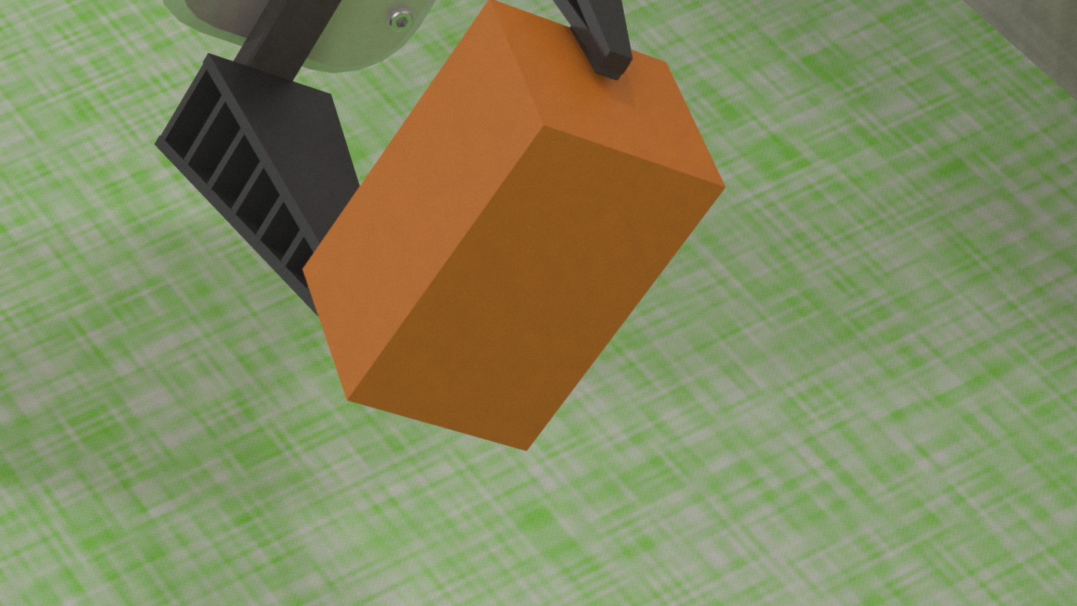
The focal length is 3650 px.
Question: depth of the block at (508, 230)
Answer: 61.0 centimeters

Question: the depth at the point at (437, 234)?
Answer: 61.6 centimeters

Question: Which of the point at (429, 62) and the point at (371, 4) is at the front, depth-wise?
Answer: the point at (371, 4)

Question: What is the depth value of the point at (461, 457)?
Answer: 87.1 centimeters

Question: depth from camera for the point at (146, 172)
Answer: 94.7 centimeters

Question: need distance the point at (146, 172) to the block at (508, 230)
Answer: 35.2 centimeters

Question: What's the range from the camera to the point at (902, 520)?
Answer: 85.3 centimeters

